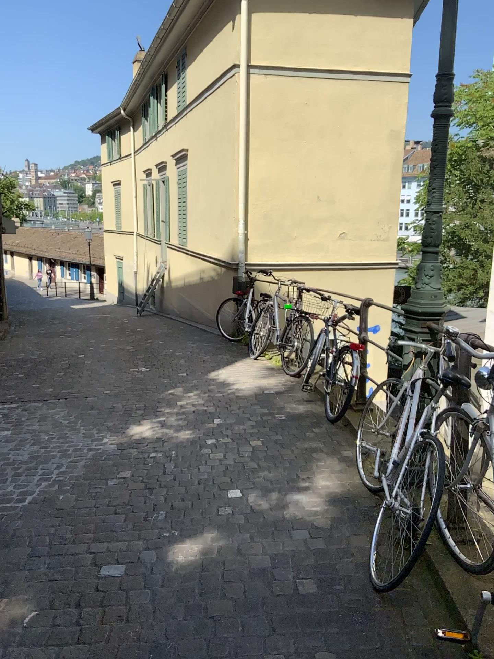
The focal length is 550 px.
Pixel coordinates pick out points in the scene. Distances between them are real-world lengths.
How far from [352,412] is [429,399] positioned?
81.8 inches

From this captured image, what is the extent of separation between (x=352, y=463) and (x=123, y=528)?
1589 millimetres

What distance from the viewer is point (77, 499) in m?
3.18

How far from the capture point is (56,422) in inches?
184

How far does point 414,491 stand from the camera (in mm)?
2361

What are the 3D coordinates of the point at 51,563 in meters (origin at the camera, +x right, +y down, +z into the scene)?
(-0.90, 1.08, 2.52)

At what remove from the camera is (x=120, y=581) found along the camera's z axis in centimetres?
237

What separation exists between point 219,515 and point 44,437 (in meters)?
1.96

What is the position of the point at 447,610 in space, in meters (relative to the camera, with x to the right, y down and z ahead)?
(0.77, 1.09, 2.14)

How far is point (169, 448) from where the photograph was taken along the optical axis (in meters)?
3.99

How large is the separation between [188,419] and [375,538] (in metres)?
2.48

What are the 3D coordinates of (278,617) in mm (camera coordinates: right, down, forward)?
(115, 1115, 2119)

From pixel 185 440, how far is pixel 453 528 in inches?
83.6

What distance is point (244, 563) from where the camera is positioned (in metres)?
2.48

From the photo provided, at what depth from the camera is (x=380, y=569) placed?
2.35 meters

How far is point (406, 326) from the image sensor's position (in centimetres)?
319

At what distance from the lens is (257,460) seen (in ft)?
12.2
